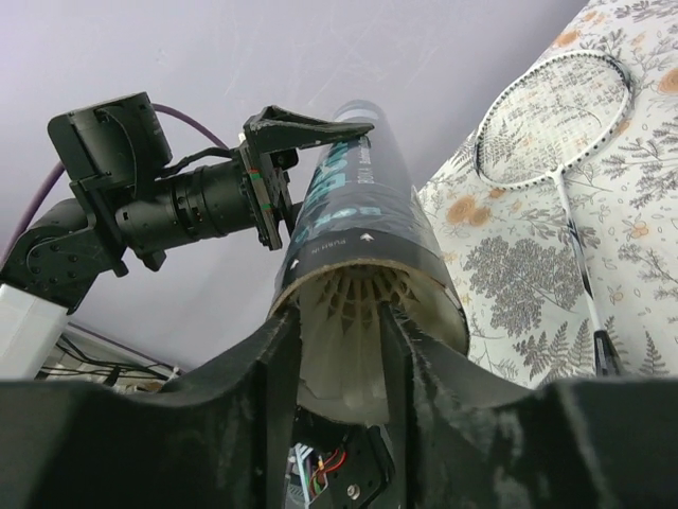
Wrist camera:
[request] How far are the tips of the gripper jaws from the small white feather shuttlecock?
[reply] 2.7 cm
